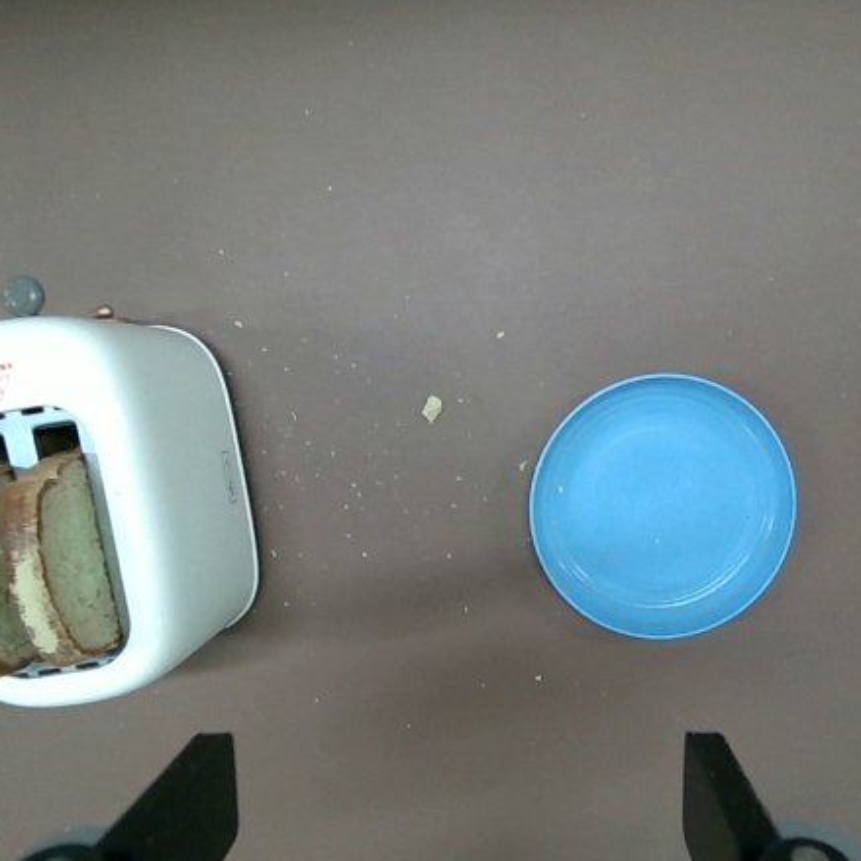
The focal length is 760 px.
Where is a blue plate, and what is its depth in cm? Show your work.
Pixel: (663, 491)
Endpoints: (530, 506), (795, 506)
Size in the image = 795 - 530 = 265 px
True size: about 19.8 cm
Distance = focal length * true size / size in the image = 760 * 19.8 / 265 = 56.8 cm
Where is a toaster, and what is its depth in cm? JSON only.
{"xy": [26, 389], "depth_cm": 41.2}
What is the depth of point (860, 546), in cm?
59.0
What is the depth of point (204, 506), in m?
0.490
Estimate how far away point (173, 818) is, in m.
0.123
